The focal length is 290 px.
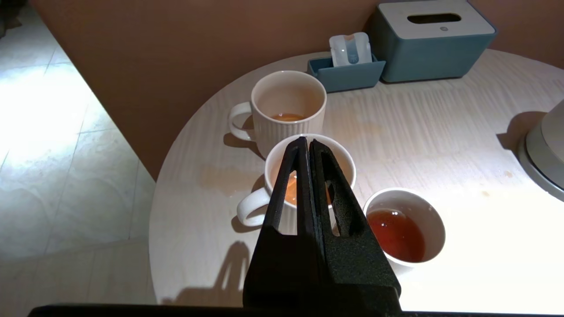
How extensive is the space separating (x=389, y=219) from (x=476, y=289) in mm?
139

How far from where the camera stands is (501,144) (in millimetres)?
449

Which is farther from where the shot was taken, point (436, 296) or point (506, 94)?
point (506, 94)

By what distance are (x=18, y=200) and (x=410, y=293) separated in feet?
4.733

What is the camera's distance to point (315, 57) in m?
0.547

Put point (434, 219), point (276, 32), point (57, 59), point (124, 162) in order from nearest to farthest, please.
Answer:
point (434, 219)
point (276, 32)
point (124, 162)
point (57, 59)

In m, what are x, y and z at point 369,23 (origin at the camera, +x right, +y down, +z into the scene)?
(0.161, -0.256, 0.527)

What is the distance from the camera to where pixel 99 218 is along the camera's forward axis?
109.1 cm

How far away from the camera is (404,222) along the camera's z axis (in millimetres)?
299

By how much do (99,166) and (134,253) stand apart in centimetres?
44.5

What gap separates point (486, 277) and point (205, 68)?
53.3cm

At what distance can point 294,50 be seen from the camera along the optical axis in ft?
1.795

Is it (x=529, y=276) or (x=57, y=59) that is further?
(x=57, y=59)

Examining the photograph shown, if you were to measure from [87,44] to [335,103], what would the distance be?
41.6 cm

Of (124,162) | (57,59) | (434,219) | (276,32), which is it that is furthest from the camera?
(57,59)

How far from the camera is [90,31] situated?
0.440m

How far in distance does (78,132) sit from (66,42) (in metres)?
1.060

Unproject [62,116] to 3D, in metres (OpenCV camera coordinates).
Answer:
(-1.056, -0.221, 1.369)

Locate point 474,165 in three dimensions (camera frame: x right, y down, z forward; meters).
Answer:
(0.287, 0.005, 0.424)

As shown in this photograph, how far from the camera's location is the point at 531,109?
48.9cm

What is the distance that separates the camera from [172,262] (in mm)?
338

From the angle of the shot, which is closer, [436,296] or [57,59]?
[436,296]

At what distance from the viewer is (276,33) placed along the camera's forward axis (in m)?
0.510
